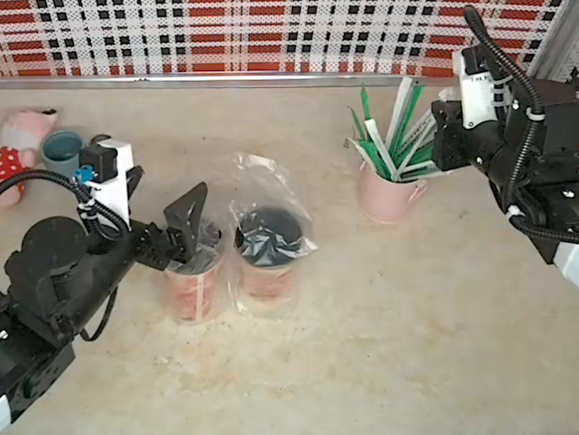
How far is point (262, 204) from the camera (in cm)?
79.8
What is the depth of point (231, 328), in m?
0.91
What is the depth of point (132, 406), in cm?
84.4
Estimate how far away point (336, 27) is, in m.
1.21
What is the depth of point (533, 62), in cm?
124.1
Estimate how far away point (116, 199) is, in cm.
61.6
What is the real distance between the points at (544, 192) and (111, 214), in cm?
41.1
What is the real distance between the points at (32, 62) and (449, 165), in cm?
85.8
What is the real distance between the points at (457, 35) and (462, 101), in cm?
56.0
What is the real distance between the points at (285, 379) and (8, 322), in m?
0.45
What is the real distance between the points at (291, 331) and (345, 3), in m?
0.61
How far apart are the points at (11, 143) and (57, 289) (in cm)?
56.9
